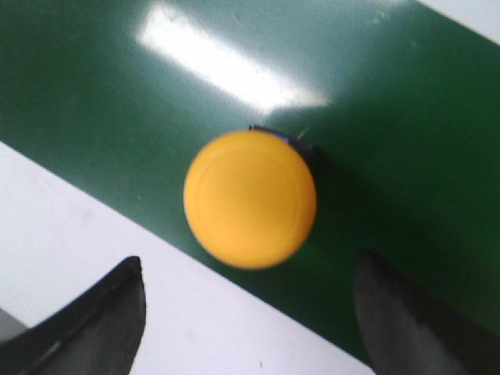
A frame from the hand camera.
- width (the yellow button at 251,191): 4.1 centimeters
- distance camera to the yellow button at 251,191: 11.0 centimeters
